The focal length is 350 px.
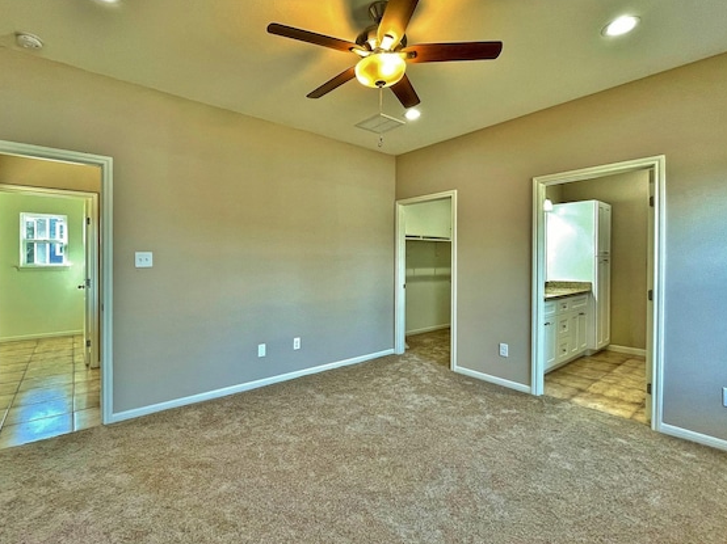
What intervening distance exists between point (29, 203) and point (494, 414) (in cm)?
722

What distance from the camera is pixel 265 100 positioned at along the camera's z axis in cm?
300

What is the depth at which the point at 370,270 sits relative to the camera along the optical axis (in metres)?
4.49

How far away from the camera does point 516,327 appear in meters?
3.58

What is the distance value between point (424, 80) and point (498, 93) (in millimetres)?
687

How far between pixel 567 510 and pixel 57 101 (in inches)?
162

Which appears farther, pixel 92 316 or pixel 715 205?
pixel 92 316

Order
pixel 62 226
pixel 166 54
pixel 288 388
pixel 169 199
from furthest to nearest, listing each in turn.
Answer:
pixel 62 226
pixel 288 388
pixel 169 199
pixel 166 54

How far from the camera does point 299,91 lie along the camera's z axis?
2856mm

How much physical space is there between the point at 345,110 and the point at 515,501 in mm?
3193

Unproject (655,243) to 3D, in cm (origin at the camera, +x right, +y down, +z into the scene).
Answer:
(217, -22, 271)

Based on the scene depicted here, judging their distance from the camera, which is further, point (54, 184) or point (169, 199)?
point (54, 184)

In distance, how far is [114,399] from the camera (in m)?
2.66

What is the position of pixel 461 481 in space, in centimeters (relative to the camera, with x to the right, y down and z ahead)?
(56, 122, 207)

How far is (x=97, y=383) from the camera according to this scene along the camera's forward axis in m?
3.55

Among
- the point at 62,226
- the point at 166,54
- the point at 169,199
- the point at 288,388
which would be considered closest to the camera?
the point at 166,54

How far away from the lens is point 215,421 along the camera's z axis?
2725 mm

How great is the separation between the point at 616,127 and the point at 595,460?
2521mm

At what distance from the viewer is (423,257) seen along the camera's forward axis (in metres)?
6.20

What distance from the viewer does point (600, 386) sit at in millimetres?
3710

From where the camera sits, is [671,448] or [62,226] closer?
[671,448]

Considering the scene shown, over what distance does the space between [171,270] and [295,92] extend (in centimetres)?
185

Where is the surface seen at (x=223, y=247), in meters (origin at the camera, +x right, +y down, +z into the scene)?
(-1.33, -0.24, 3.23)
